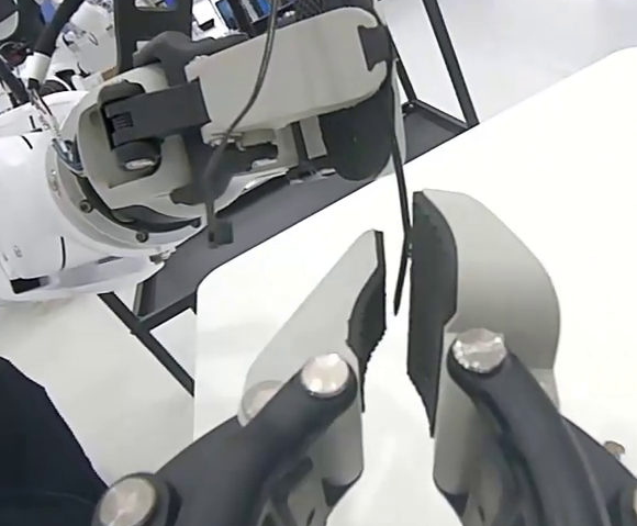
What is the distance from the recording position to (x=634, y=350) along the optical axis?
0.955ft

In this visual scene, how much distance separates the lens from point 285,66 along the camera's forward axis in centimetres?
13.1

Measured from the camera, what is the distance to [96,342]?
1.734 metres

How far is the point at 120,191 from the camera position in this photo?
19.5cm

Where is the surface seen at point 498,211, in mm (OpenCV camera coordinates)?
(148, -39, 439)

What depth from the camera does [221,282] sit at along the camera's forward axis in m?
0.544

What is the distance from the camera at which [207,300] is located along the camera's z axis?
0.533 meters

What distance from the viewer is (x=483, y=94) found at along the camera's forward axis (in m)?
1.675

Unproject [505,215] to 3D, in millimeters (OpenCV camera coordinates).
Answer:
(151, -34, 430)

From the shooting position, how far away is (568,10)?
1932 mm

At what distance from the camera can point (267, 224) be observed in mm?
941
